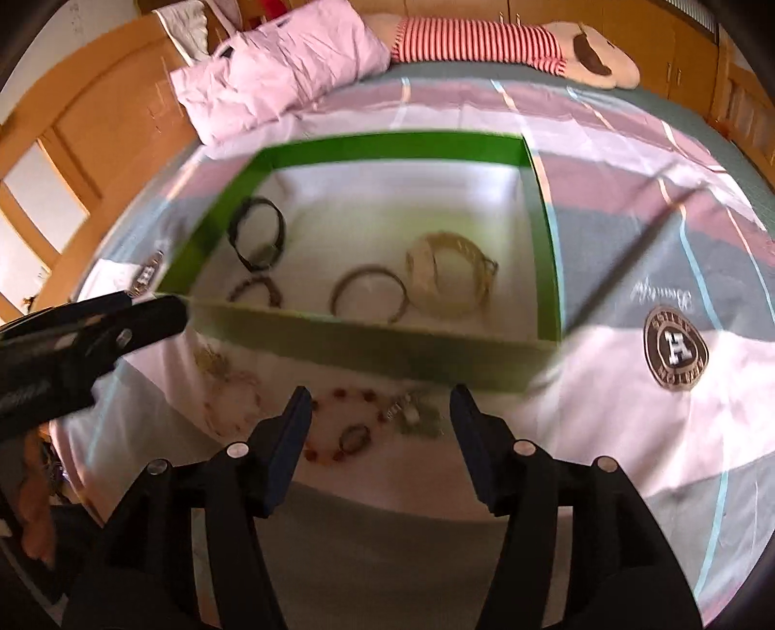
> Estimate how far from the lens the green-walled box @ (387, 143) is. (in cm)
Roughly 25 centimetres.
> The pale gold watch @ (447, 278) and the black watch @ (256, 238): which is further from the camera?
The black watch is further away.
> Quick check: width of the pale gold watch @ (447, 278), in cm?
Around 6 centimetres, I'd say.
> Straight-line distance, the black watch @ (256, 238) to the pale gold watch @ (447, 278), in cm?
About 21 centimetres apart.
